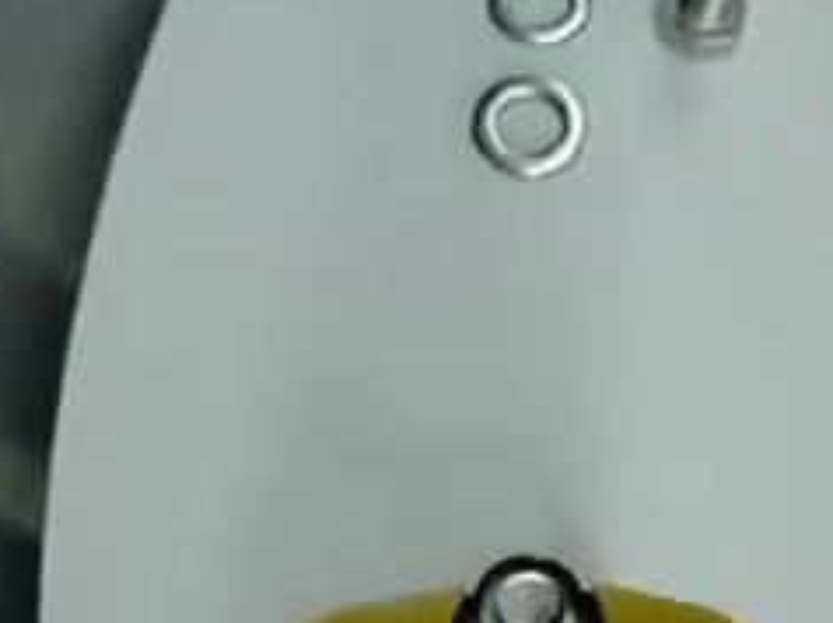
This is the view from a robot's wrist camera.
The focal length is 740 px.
Estimate the small metal washer at (526, 162)'s real width, not how big it looks in the image. [meters] Digits only.
0.036

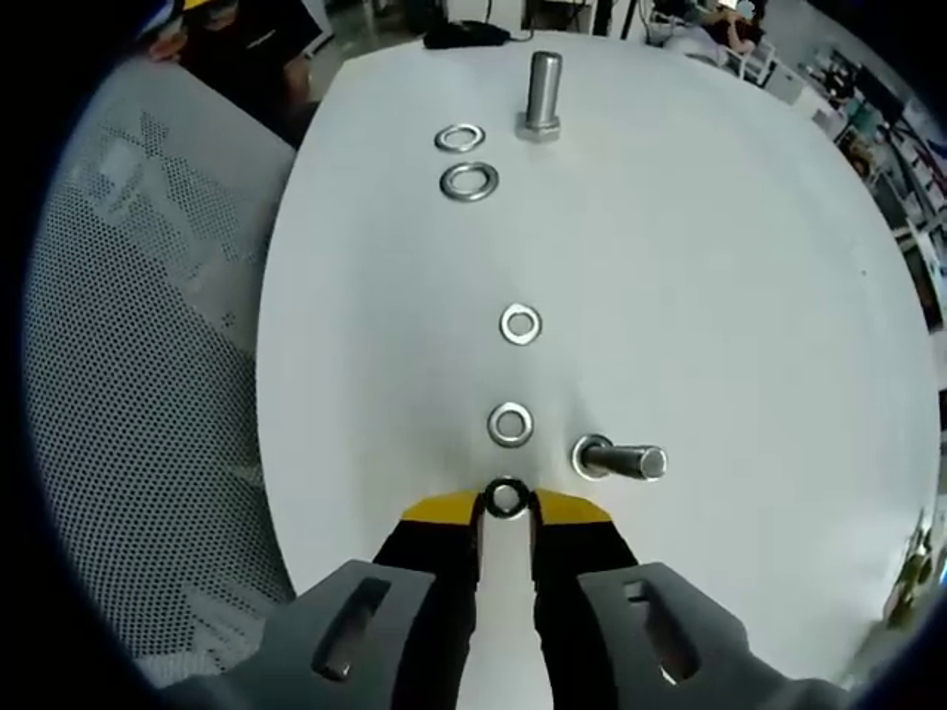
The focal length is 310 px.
Estimate the silver washer at (508, 407)'s real width, not how big it looks in the image. [meters] Digits only.
0.019

